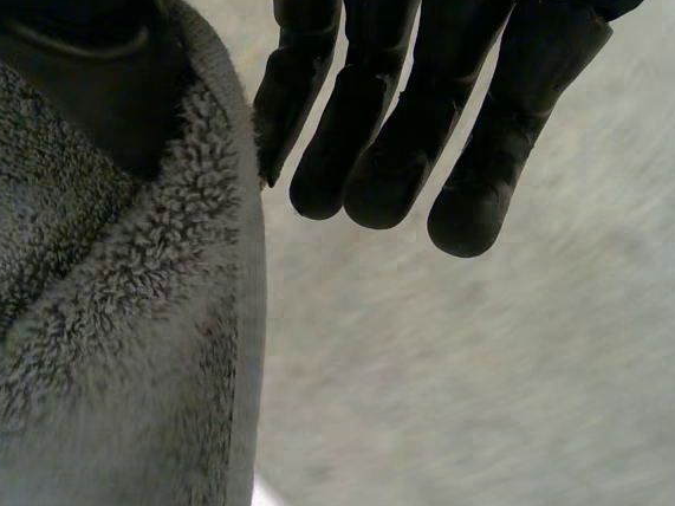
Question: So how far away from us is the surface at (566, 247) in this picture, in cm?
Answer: 61.9

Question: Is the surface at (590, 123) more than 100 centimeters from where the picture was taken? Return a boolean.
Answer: False

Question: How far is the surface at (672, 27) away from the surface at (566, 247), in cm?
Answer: 32.4

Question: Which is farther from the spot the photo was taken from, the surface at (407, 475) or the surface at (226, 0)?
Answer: surface at (226, 0)

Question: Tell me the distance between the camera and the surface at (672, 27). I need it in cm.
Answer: 63.2

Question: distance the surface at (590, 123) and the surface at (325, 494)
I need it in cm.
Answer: 61.6

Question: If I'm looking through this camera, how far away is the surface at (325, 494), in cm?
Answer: 62.8

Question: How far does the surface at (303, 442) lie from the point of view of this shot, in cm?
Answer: 64.5

